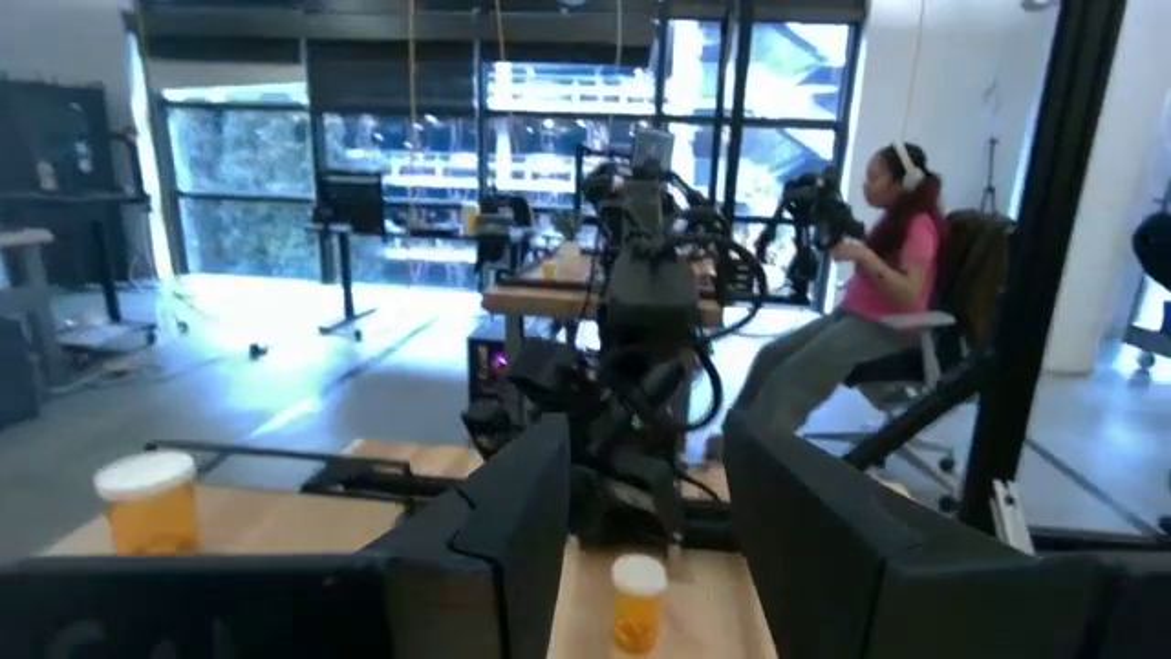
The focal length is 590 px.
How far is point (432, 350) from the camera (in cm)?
373.2
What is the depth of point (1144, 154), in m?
3.407
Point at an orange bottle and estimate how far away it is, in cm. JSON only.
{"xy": [637, 601], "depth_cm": 48.6}
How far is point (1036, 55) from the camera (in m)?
3.605
